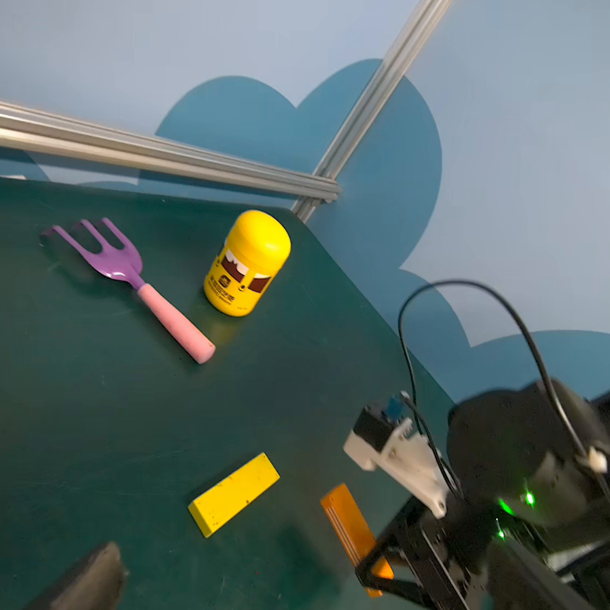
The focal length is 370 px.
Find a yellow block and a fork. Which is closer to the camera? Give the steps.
Yellow block: at (246, 484), depth: about 32.6 cm
Fork: at (118, 264), depth: about 38.4 cm
Depths: 32.6 < 38.4
Closer: yellow block
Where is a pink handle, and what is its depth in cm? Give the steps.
Position in the image: (184, 331)
Opposite edges: (139, 288), (210, 357)
Apparent span = sqrt((210 - 139)^2 + (357 - 288)^2) = 99 px
Physical span: about 10.0 cm
Distance = focal length * physical span / apparent span = 370 * 10.0 / 99 = 37.4 cm
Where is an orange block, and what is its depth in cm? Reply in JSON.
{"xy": [345, 507], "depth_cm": 33.3}
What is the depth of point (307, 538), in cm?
34.2
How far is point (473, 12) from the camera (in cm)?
58.9
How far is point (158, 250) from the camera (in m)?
0.460
